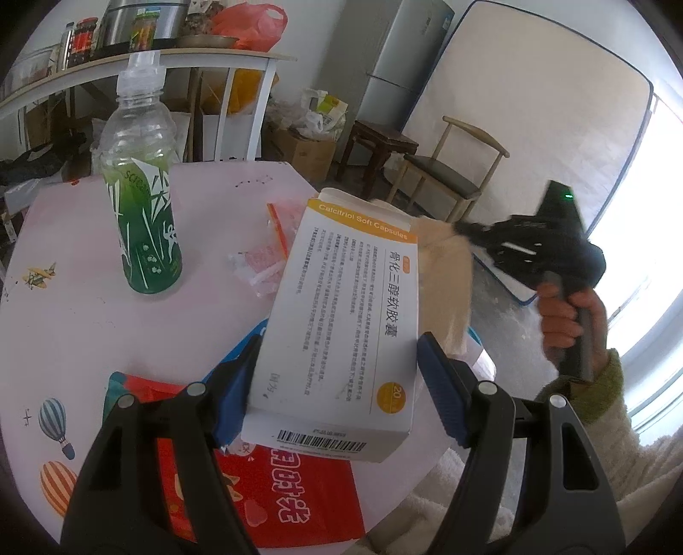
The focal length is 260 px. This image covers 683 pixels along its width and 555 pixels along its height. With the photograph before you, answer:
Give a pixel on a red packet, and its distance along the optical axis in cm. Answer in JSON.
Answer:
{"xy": [278, 483], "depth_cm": 14.7}

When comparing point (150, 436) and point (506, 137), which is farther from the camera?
point (506, 137)

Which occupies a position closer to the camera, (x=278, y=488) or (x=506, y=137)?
(x=278, y=488)

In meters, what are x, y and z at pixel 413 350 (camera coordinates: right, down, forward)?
(0.032, 0.036, 0.113)

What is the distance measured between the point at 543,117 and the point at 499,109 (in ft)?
0.978

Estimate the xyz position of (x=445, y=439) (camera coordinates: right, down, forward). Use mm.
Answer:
(106, 172, 215)

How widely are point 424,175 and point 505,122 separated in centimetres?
73.1

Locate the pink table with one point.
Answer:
[85, 333]

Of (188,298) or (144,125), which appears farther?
(188,298)

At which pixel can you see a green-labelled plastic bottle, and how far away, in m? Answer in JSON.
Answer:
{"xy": [143, 213], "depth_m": 0.166}

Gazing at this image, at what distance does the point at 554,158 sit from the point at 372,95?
1270 millimetres

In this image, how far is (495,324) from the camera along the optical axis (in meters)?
1.170

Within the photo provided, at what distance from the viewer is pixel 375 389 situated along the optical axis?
99mm

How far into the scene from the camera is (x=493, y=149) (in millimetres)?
1285

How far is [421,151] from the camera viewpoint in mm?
1705

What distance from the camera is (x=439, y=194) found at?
5.414 ft

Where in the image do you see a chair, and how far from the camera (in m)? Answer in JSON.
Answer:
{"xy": [449, 170], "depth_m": 1.348}

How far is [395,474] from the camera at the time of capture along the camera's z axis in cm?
17.9

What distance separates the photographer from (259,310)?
269mm

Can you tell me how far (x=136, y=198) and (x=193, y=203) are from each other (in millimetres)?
230

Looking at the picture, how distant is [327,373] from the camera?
9.7cm
